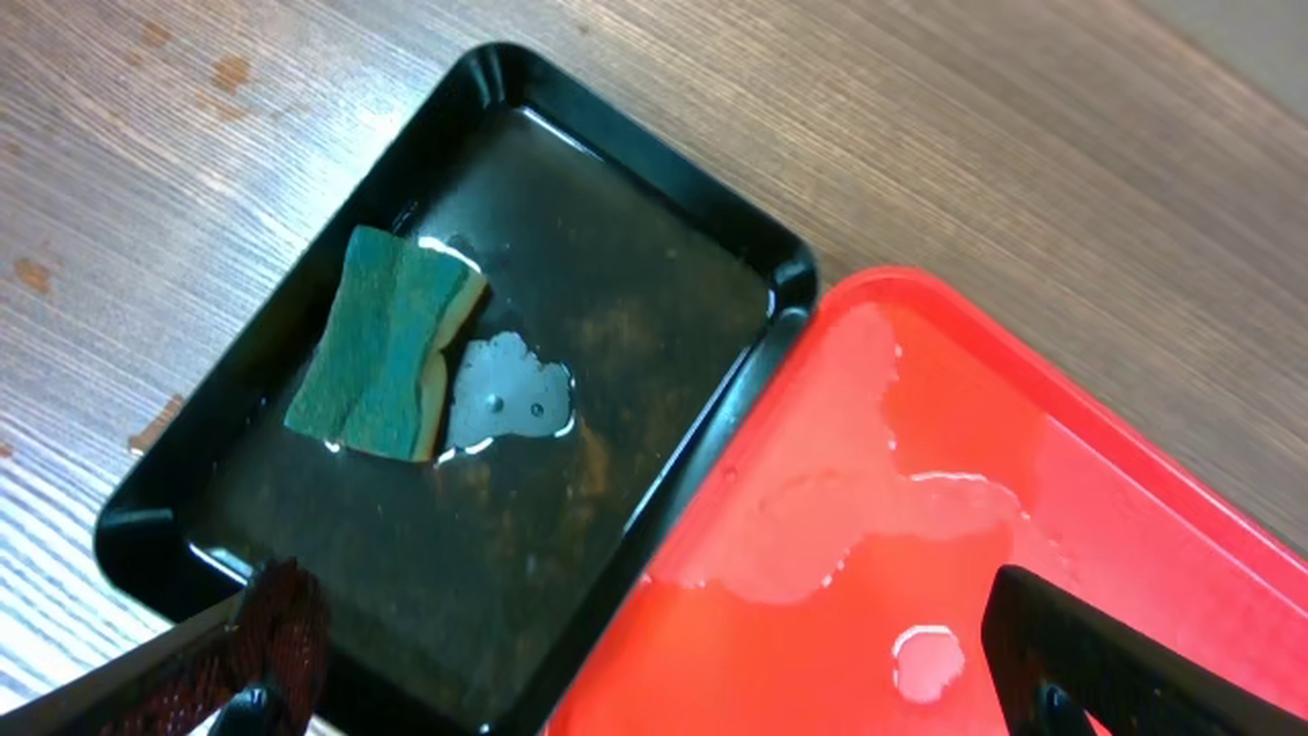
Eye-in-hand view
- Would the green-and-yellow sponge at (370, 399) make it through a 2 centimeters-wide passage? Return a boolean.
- False
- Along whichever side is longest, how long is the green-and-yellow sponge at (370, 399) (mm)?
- Approximately 89 millimeters.
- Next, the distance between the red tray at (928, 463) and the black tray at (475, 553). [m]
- Somewhere around 0.225 meters.
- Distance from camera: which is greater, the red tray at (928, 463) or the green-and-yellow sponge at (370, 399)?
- The red tray sits farther back.
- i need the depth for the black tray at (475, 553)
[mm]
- Estimated at 301 millimeters.
